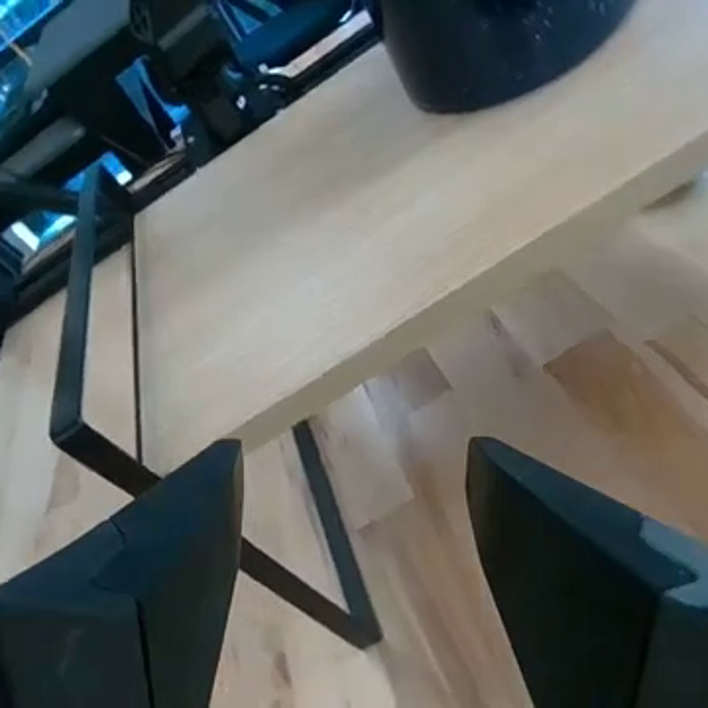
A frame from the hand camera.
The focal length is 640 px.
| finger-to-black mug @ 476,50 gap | 170 mm. |
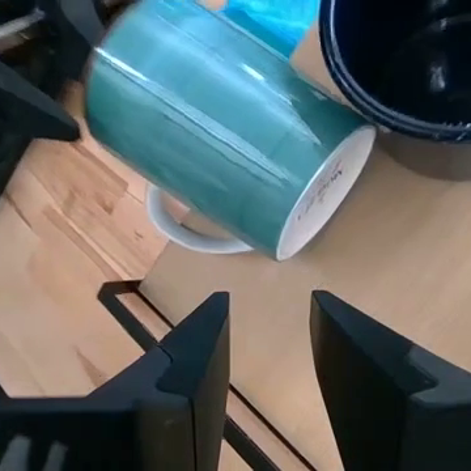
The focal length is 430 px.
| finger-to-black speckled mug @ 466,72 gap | 183 mm. |
